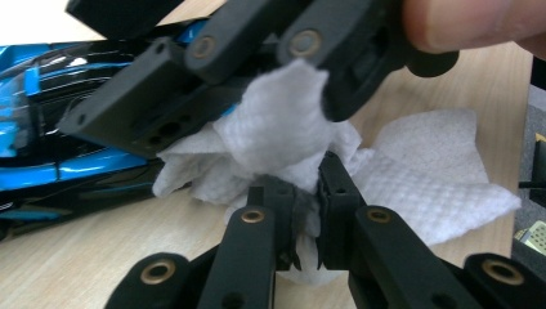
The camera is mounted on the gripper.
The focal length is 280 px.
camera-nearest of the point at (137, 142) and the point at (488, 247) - The point at (137, 142).
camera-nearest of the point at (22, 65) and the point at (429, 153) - The point at (22, 65).
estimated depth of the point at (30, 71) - 84 millimeters.
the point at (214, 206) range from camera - 107 millimeters.
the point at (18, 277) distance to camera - 86 millimeters.
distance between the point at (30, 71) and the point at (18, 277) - 64 millimeters.
